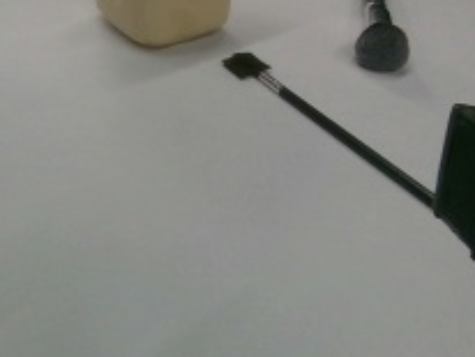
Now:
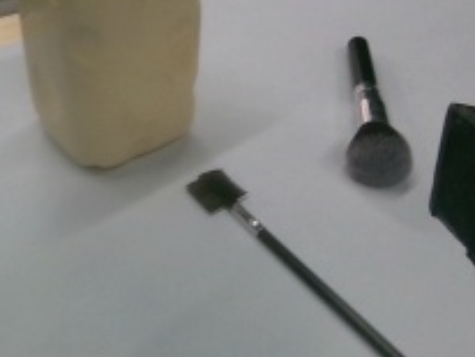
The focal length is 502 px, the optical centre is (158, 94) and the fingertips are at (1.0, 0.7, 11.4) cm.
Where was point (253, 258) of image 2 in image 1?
[275, 107]
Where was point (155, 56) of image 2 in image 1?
out of view
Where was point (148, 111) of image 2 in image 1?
out of view
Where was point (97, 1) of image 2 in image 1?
out of view
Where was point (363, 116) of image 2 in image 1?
[371, 20]
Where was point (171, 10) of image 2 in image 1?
out of view
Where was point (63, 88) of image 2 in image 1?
out of view
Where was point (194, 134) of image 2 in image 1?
[228, 31]
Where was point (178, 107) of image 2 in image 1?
[219, 0]
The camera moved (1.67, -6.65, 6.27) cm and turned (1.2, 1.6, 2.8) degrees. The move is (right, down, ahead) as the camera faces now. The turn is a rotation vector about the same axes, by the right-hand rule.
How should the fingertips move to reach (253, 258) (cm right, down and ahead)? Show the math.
Same point in image 1: (275, 107)
Lens distortion: small
Corrected for the turn = (275, 107) rotated by (-1.2, -1.6, -2.8) degrees = (261, 112)
Disparity in y = 112 - 258 = -146 px
Pixels from centre = 112 - 94 = 18 px
Depth = (focal length * move down - pixels from centre * move ahead) / disparity = (502 * (-6.65) - 18 * 6.27) / (-146) = (-3338.3 - 112.86) / (-146) = -3451.16 / (-146) = 23.6 cm
Right of the camera = (x - centre x) * depth / focal length = (253 - 158) * 23.6 / 502 = 4.5 cm
Down from the camera = (y - centre y) * depth / focal length = (258 - 94) * 23.6 / 502 = 7.7 cm
From the fingertips = (right, down, depth) - fingertips = (4.5, 7.7, 23.6) - (1.0, 0.7, 11.4) = (3.5, 7.0, 12.2) cm
Is that point where the fingertips would close? no
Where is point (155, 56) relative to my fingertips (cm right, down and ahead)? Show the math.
Same point in image 1: out of view, so can't triangulate
Estimated depth ~ 25.5 cm
Right of the camera = (x - centre x) * depth / focal length = (155 - 158) * 25.5 / 502 = -0.2 cm
Down from the camera = (y - centre y) * depth / focal length = (56 - 94) * 25.5 / 502 = -1.9 cm
From the fingertips = (right, down, depth) - fingertips = (-0.2, -1.9, 25.5) - (1.0, 0.7, 11.4) = (-1.2, -2.6, 14.1) cm
Is that point where the fingertips would close? no
